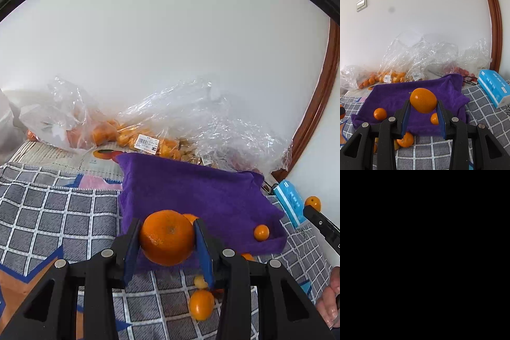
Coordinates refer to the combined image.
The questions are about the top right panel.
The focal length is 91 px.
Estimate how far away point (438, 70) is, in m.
0.38
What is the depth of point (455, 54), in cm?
30.7
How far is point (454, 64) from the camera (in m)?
0.35
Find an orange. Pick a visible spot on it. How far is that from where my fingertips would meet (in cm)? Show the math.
Where the fingertips would meet: pixel (424, 104), depth ~ 12.9 cm
Orange: pixel (423, 100), depth ~ 10.3 cm
Ahead = object depth - fingertip depth = 10.3 - 12.9 = -2.6 cm
Right of the fingertips ~ -0.1 cm
Down from the fingertips ~ -1.2 cm
Distance = sqrt(ahead**2 + right**2 + down**2) = sqrt((-2.6)**2 + (-0.1)**2 + (-1.2)**2) = 2.9 cm
